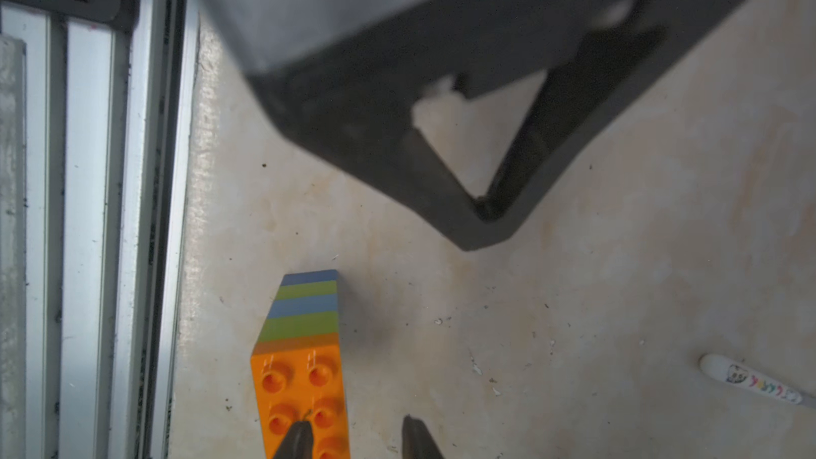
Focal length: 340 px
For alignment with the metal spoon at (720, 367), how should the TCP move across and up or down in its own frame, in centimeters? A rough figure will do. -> 24 cm right / 9 cm down
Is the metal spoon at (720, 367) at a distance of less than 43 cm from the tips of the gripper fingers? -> yep
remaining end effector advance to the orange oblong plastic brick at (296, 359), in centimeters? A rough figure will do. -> 2 cm
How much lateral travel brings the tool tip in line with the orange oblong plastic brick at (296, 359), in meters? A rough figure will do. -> 0.02 m left
